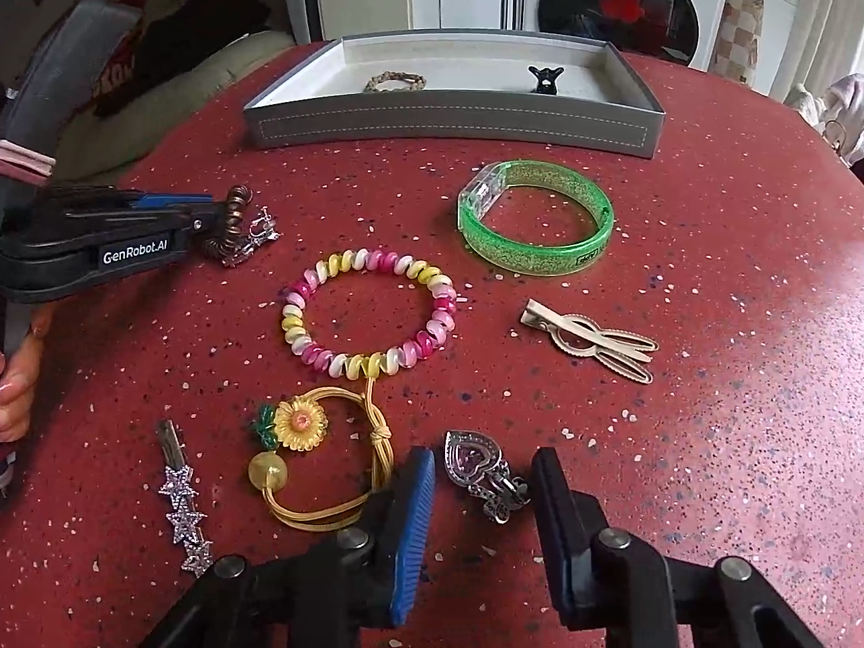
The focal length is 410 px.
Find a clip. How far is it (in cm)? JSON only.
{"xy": [624, 352], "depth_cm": 15.3}
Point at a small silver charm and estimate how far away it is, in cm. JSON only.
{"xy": [474, 461], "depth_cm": 12.7}
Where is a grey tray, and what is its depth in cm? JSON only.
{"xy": [478, 95], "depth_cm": 21.5}
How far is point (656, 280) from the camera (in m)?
0.177
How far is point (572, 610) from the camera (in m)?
0.065
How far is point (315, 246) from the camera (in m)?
0.186
